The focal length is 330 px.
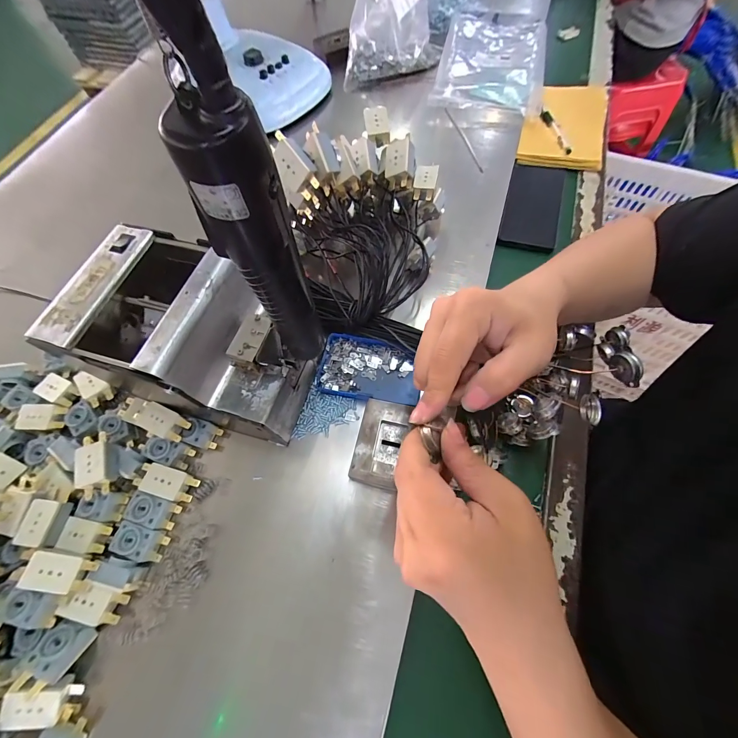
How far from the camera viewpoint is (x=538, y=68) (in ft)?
1.992

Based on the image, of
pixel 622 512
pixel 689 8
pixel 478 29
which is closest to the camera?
pixel 622 512

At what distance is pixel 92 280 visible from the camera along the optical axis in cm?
26.5

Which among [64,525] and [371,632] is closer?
[371,632]

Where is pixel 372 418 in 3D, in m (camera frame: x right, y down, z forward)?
(0.004, 0.049, 0.326)

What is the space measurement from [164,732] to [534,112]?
902mm

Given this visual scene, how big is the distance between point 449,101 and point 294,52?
0.963 ft

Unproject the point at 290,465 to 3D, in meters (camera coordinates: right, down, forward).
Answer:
(-0.080, 0.098, 0.337)

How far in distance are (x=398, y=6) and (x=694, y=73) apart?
2.056m

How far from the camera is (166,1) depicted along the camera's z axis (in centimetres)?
9.4

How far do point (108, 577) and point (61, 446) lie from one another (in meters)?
0.145

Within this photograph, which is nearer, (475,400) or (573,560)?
(475,400)

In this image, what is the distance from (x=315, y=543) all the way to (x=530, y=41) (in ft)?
3.152

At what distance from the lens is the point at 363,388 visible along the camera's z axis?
36.2cm

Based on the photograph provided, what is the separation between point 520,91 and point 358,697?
0.865 m

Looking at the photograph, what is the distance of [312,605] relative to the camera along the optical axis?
11.18 inches

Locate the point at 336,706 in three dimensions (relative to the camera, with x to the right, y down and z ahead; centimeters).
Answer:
(-2.5, 26.1, 25.5)

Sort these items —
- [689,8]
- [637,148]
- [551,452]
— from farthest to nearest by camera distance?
[637,148] > [689,8] > [551,452]

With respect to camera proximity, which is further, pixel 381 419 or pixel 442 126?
pixel 442 126

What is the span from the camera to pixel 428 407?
19.7cm

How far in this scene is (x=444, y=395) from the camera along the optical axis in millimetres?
197

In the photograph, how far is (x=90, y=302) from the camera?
255 mm

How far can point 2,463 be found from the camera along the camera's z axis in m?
0.327
